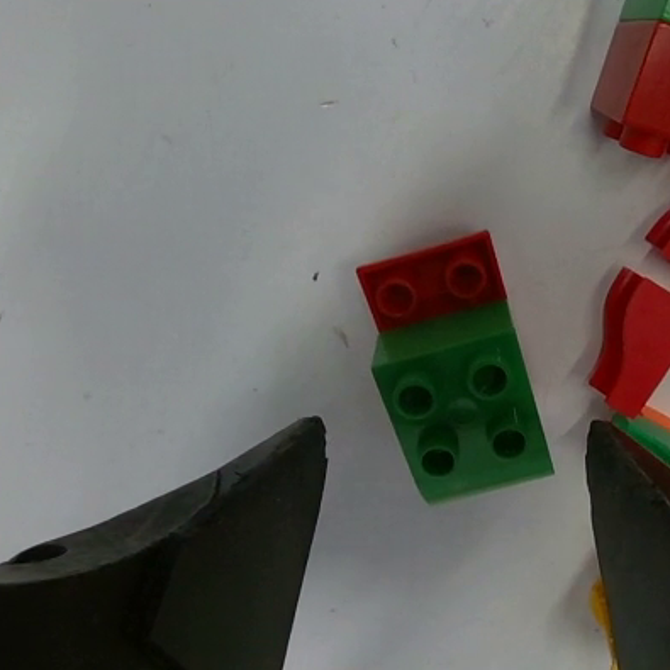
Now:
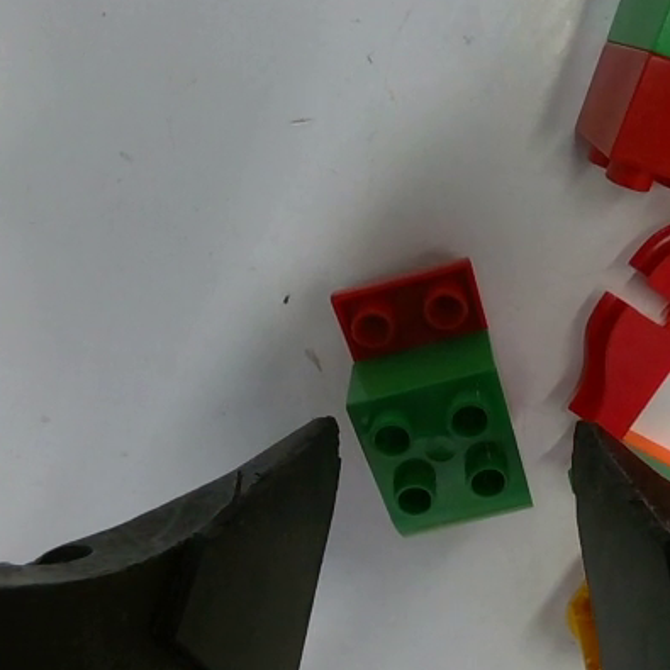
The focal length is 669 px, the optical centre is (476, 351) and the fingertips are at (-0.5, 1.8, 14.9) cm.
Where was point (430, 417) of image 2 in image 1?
[452, 377]
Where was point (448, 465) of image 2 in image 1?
[470, 427]
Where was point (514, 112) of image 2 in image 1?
[533, 92]
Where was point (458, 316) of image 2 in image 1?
[478, 284]
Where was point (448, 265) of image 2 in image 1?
[468, 236]
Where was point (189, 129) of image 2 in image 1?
[225, 112]
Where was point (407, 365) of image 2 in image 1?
[430, 331]
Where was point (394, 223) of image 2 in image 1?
[418, 201]
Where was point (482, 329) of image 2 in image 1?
[501, 299]
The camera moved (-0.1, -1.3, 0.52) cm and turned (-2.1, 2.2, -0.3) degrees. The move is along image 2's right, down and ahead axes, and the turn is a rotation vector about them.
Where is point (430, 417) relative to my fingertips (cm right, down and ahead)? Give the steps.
Match in image 1: (452, 377)
Lens distortion: small
Without the rotation = (452, 377) rotated by (2.1, -2.2, 0.3) degrees = (426, 352)
Disparity in y = 352 - 417 = -65 px
Pixels from centre = 352 - 351 = 1 px
Depth = (focal length × move down - pixels from centre × move ahead) / disparity = (669 × (-1.3) - 1 × 0.52) / (-65) = (-869.7 - 0.52) / (-65) = -870.22 / (-65) = 13.4 cm
Right of the camera = (x - centre x) × depth / focal length = (430 - 476) × 13.4 / 669 = -0.9 cm
Down from the camera = (y - centre y) × depth / focal length = (417 - 351) × 13.4 / 669 = 1.3 cm
From the fingertips = (right, down, depth) - fingertips = (-0.9, 1.3, 13.4) - (-0.5, 1.8, 14.9) = (-0.4, -0.5, -1.5) cm
Between the fingers? maybe
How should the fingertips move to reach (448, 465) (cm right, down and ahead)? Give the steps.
Match in image 1: (470, 427)
Lens distortion: small
Without the rotation = (470, 427) rotated by (2.1, -2.2, 0.3) degrees = (444, 402)
Disparity in y = 402 - 465 = -63 px
Pixels from centre = 402 - 351 = 51 px
Depth = (focal length × move down - pixels from centre × move ahead) / disparity = (669 × (-1.3) - 51 × 0.52) / (-63) = (-869.7 - 26.52) / (-63) = -896.22 / (-63) = 14.2 cm
Right of the camera = (x - centre x) × depth / focal length = (448 - 476) × 14.2 / 669 = -0.6 cm
Down from the camera = (y - centre y) × depth / focal length = (465 - 351) × 14.2 / 669 = 2.4 cm
From the fingertips = (right, down, depth) - fingertips = (-0.6, 2.4, 14.2) - (-0.5, 1.8, 14.9) = (-0.1, 0.6, -0.7) cm
Between the fingers? yes
